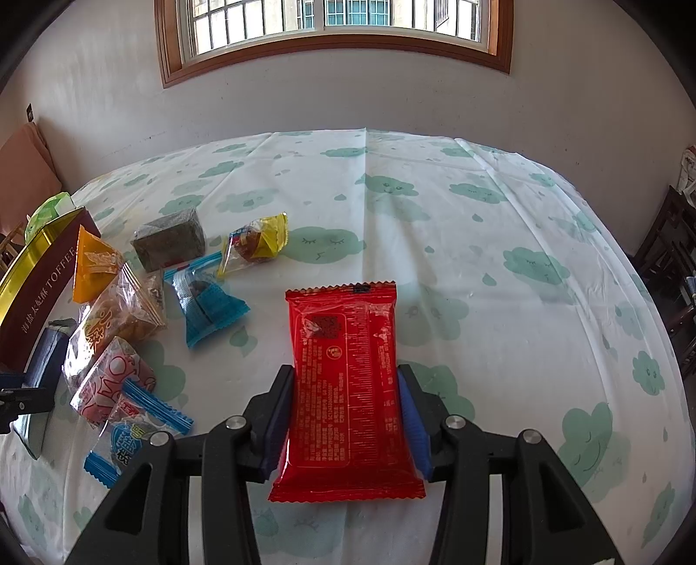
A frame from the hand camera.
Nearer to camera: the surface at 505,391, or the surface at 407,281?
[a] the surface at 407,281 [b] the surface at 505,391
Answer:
b
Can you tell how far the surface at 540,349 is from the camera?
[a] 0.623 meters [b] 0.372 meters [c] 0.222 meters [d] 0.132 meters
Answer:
d
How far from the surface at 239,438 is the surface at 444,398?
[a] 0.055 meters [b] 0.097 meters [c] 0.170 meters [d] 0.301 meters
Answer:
b
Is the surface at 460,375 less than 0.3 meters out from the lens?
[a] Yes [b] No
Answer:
a
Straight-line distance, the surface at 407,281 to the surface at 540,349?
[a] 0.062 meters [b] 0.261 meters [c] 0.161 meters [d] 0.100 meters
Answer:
d
